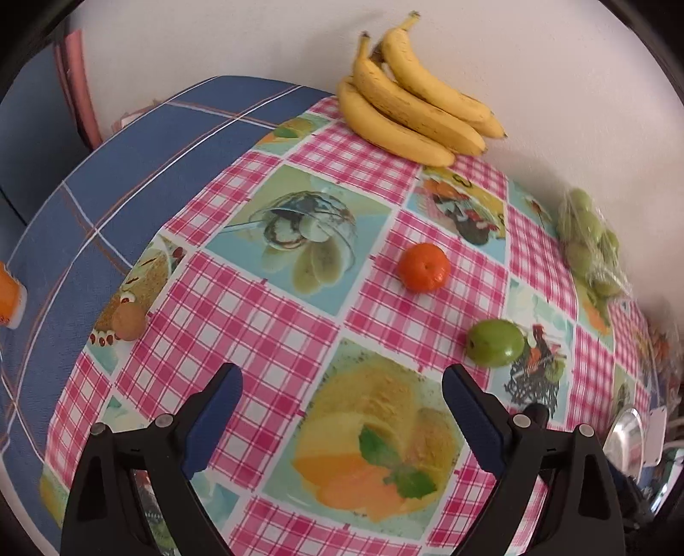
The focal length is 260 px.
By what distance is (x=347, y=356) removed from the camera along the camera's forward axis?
6.57 inches

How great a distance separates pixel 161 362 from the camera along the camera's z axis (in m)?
0.14

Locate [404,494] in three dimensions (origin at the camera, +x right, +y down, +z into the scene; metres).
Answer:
(0.042, 0.131, 0.131)

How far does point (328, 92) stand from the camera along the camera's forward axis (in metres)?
0.34

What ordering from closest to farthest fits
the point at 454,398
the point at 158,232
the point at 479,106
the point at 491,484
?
the point at 454,398
the point at 491,484
the point at 158,232
the point at 479,106

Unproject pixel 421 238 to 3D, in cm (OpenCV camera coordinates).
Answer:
(7.0, -4.8, 21.9)

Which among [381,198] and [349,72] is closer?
[381,198]

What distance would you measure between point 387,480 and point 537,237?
0.33m

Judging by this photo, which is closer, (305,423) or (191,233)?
(305,423)

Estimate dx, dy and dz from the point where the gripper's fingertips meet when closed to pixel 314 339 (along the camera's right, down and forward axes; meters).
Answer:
(-0.017, -0.005, 0.038)

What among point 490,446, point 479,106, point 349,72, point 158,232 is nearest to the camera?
point 490,446

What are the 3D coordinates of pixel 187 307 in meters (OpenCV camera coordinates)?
(-0.107, 0.009, 0.162)

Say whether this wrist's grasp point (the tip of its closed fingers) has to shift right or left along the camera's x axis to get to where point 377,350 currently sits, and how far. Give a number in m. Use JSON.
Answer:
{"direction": "right", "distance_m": 0.025}

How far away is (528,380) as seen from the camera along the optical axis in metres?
0.18

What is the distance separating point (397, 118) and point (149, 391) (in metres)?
0.35

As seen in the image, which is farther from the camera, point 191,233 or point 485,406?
point 191,233

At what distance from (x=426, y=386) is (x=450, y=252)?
4.73 inches

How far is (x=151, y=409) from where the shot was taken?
12.8cm

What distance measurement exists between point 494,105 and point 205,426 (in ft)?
1.43

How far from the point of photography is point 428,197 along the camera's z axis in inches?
9.63

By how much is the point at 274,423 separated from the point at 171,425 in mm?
88

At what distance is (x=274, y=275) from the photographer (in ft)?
0.60

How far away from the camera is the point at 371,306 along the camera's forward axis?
0.607 feet

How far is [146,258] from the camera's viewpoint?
170 millimetres

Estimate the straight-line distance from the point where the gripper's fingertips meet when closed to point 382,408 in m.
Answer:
0.05

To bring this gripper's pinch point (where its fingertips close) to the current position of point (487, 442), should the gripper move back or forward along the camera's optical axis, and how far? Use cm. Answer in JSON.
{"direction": "back", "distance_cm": 6.4}

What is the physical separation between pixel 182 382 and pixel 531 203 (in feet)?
1.50
